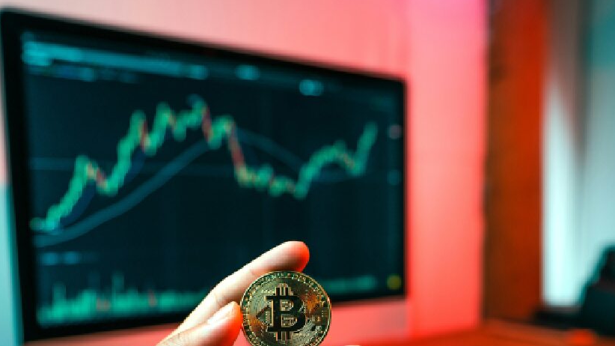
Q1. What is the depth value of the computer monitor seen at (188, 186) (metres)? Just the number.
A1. 0.696

